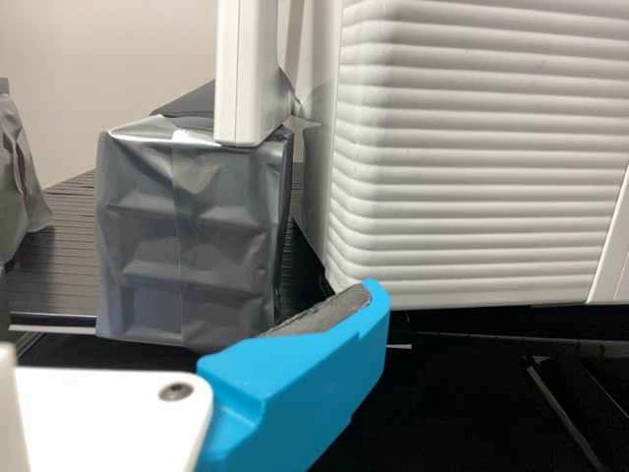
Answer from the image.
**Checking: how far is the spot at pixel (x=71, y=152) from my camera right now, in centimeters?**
Estimated at 89 centimeters.

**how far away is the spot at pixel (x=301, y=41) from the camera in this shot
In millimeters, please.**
Close to 281 millimeters.

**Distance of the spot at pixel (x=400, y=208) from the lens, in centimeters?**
Close to 18 centimeters.

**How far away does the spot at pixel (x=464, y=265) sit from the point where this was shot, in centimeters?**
Somewhere near 20 centimeters.

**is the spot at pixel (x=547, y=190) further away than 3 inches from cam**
yes

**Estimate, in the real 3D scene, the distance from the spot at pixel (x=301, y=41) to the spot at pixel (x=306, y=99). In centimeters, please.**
Looks like 4 centimeters.

